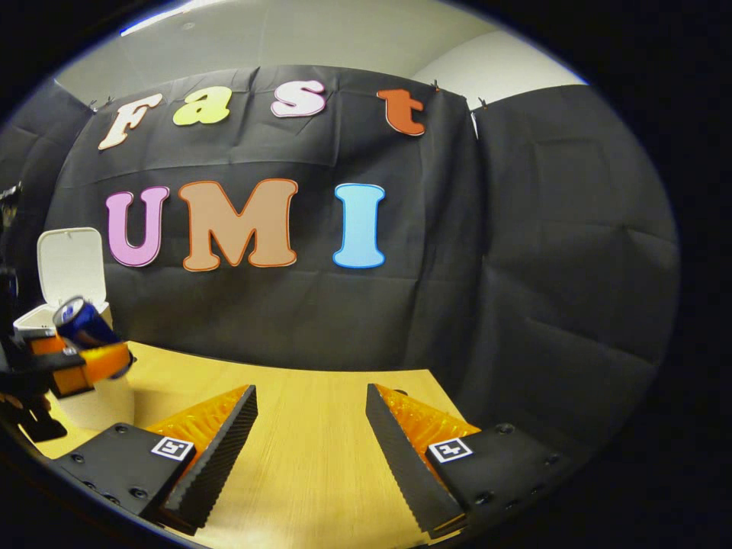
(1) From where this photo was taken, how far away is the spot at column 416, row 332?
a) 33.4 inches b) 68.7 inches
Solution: a)
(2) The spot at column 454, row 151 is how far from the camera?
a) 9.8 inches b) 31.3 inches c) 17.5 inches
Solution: b)
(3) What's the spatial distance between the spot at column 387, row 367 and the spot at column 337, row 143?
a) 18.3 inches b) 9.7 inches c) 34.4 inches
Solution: c)
